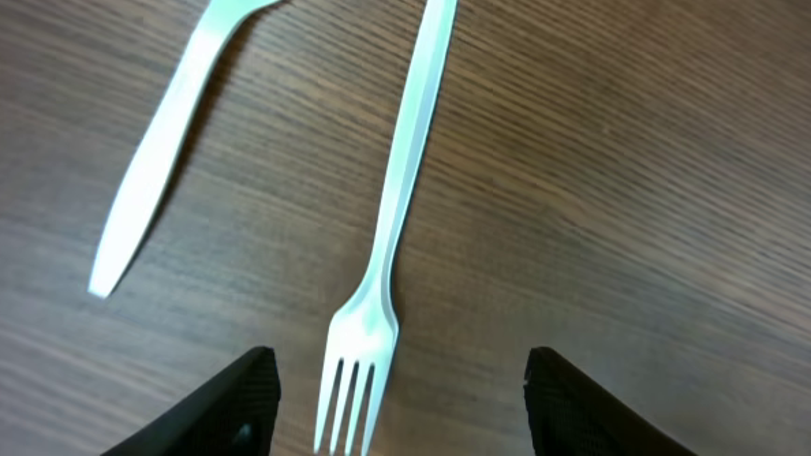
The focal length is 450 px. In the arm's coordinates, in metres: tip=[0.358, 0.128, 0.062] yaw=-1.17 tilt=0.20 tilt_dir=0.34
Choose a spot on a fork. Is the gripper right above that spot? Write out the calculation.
Fork: at (365, 326)
Where the gripper would land: (402, 252)
Offset right in the image ~ -0.014 m
Offset up in the image ~ -0.029 m
Image right, in the arm's axes = (cos(yaw), sin(yaw)) = (cos(-1.17), sin(-1.17)) = (0.390, -0.921)
Image up, in the arm's axes = (-sin(yaw), cos(yaw)) = (0.921, 0.390)
Move = offset right * image right + offset up * image up = -0.014 * (0.390, -0.921) + (-0.029) * (0.921, 0.390) = (-0.032, 0.002) m
Goal = tip + move = (0.358, 0.128) + (-0.032, 0.002) = (0.326, 0.130) m
Length of the move = sqrt((-0.032)**2 + 0.002**2) = 0.032 m
Lined up (within 0.02 m)? 0.032 >= 0.02, so no
